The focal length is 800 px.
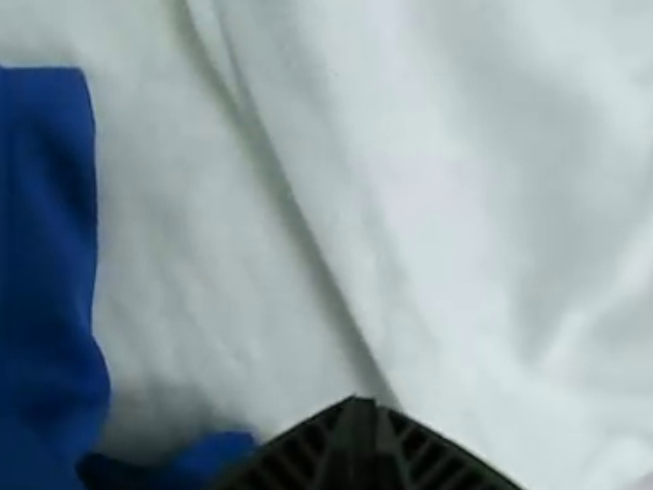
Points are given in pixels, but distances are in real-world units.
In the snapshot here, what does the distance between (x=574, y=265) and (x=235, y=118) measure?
7.8cm

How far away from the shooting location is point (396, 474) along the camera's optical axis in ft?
0.362

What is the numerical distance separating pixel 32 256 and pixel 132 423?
0.055 meters

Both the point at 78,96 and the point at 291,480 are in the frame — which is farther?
the point at 78,96

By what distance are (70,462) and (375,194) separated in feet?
0.256

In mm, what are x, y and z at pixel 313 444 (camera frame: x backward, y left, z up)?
(-119, 2, -30)

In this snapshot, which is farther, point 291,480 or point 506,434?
point 506,434

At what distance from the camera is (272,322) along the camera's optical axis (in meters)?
0.181

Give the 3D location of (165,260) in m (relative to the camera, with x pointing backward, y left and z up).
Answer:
(-0.179, 0.035, -0.003)

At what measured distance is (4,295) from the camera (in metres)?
0.154

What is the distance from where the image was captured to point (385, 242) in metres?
0.172

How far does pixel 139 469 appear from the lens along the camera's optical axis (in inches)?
7.61

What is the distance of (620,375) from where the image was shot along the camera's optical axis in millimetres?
176

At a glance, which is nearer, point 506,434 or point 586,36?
point 586,36

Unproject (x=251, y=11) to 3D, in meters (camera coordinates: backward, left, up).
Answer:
(-0.161, 0.014, 0.044)

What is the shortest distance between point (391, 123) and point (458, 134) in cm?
1.4

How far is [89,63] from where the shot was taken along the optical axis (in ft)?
0.550

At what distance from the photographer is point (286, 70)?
0.163 m

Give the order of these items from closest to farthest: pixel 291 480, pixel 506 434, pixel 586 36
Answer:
1. pixel 291 480
2. pixel 586 36
3. pixel 506 434

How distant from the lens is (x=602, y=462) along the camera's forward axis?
185 millimetres

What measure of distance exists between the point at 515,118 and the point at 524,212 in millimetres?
20

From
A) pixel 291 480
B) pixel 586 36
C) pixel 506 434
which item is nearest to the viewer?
pixel 291 480

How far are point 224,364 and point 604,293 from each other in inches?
3.43
